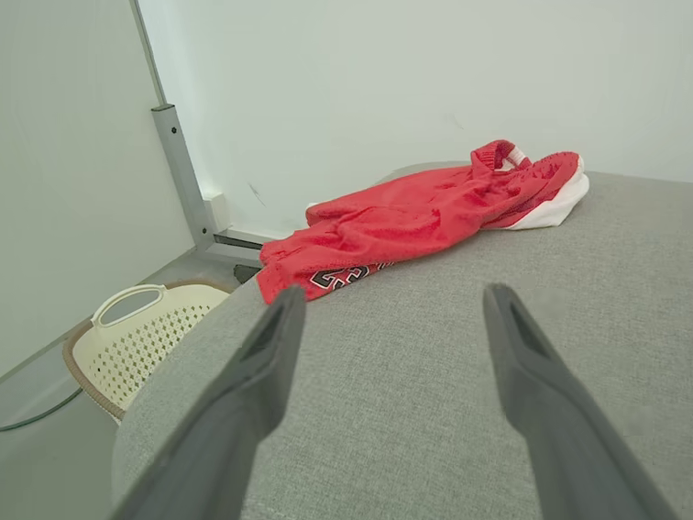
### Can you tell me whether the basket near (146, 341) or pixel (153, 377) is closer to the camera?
Pixel (153, 377)

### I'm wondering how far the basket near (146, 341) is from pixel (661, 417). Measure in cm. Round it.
Around 75 centimeters

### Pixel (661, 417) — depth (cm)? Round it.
Around 21 centimeters

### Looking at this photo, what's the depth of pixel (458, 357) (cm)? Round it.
Around 27 centimeters

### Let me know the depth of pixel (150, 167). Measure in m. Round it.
Around 0.90 meters

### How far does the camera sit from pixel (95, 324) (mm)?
Around 697 millimeters

